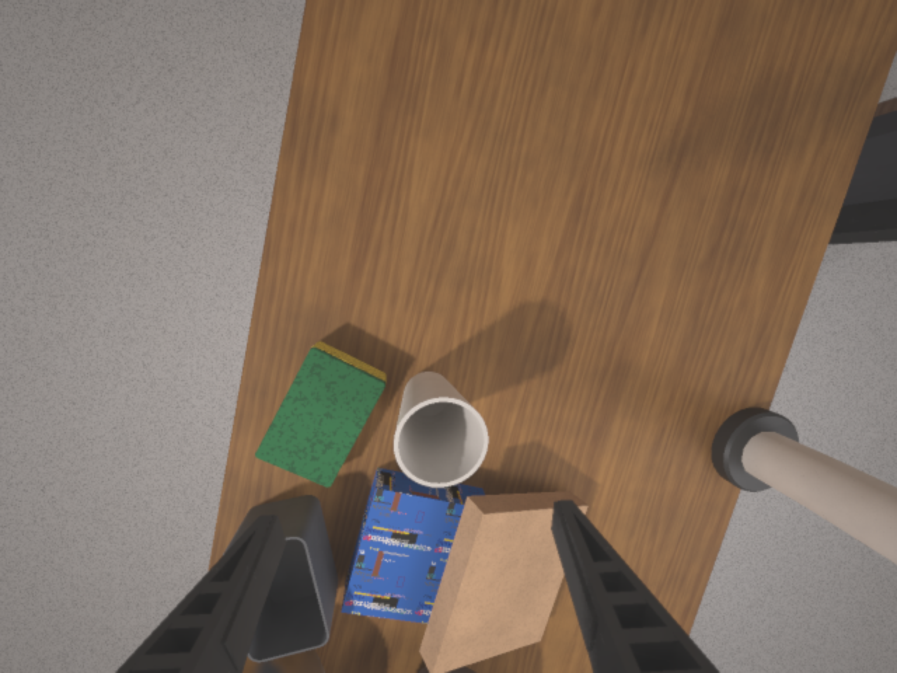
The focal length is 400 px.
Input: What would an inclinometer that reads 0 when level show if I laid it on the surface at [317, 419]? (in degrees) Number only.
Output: 0
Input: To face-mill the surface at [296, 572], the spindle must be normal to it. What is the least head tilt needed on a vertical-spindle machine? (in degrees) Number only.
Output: 0
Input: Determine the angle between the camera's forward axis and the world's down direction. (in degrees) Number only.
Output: 12
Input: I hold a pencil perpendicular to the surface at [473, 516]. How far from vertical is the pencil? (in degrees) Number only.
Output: 68
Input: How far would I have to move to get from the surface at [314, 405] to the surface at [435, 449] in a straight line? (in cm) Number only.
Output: 11
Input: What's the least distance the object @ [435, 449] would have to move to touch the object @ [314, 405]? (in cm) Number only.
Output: 2
